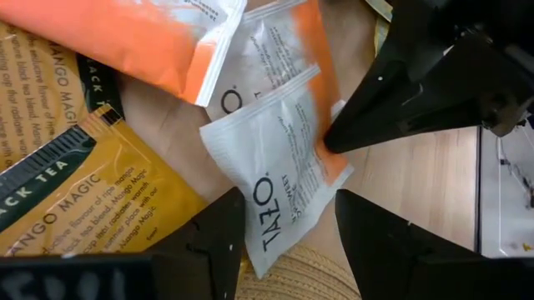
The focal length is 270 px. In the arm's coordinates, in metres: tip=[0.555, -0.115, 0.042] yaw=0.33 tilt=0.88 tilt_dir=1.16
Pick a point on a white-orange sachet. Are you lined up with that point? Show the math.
White-orange sachet: pixel (279, 178)
Spot straight below the gripper: (282, 200)
Offset right in the picture ≈ -0.003 m
Offset up in the picture ≈ 0.009 m
Picture right, in the arm's axes = (cos(yaw), sin(yaw)) = (cos(0.33), sin(0.33)) = (0.946, 0.324)
Picture up, in the arm's axes = (-sin(yaw), cos(yaw)) = (-0.324, 0.946)
Move = offset right × picture right + offset up × picture up = -0.003 × (0.946, 0.324) + 0.009 × (-0.324, 0.946) = (-0.006, 0.008) m
New position = tip + move = (0.555, -0.115) + (-0.006, 0.008) = (0.549, -0.107) m
Length of the move = √((-0.006)² + 0.008²) = 0.010 m
Lined up (within 0.02 m)? 0.010 < 0.02, so yes
